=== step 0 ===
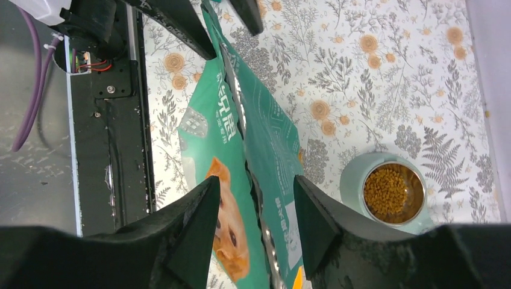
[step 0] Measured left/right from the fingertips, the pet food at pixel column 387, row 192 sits 250 millimeters right.
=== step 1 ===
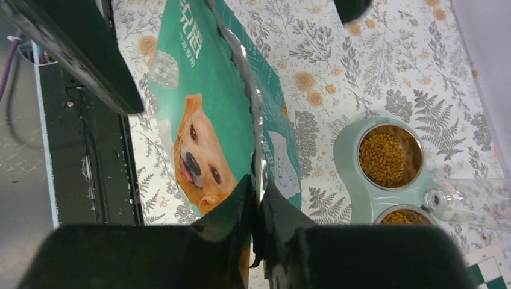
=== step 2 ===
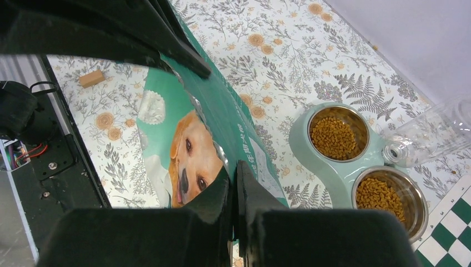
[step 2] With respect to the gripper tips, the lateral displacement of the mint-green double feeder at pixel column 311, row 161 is 144 millimeters right.
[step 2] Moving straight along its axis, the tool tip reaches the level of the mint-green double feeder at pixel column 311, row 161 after 180 millimeters.
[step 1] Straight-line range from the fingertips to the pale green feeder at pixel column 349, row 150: 347 millimeters.
